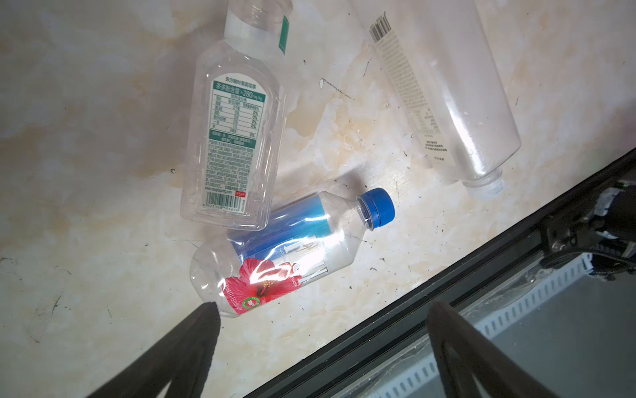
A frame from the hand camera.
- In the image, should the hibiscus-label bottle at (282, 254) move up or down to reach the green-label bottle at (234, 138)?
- up
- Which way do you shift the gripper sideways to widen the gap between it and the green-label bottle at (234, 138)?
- right
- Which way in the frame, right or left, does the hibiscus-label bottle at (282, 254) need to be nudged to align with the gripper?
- right
